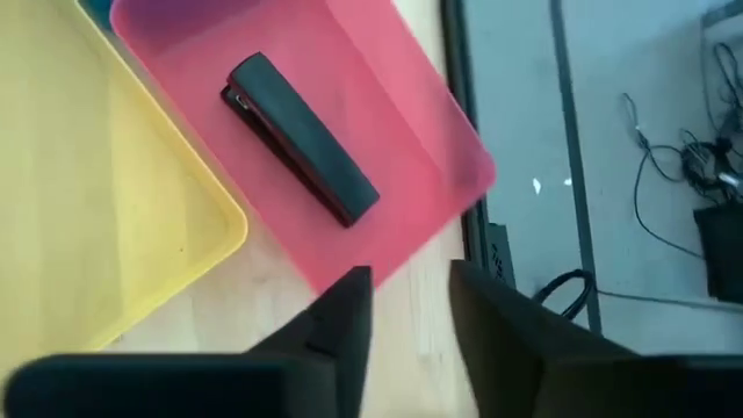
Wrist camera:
Quick question, how long is the black stapler? Answer in centimeters. Leave out the unit.
14.1
Depth of the black stapler from the viewer? Answer in centimeters. Leave out the unit.
27.9
